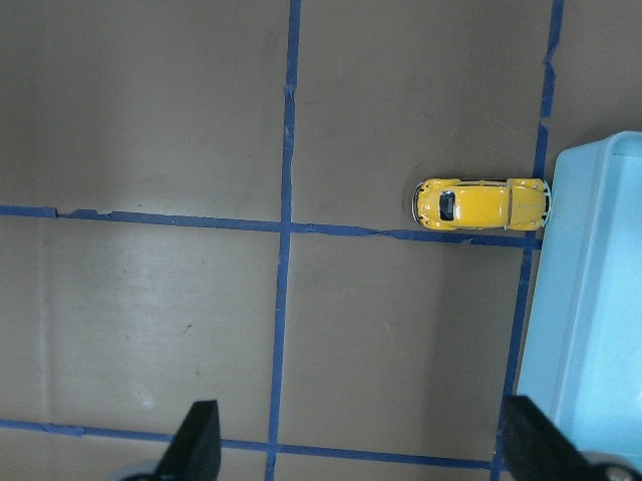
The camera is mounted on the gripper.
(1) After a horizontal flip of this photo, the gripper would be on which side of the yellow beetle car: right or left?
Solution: right
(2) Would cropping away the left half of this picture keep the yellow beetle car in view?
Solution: yes
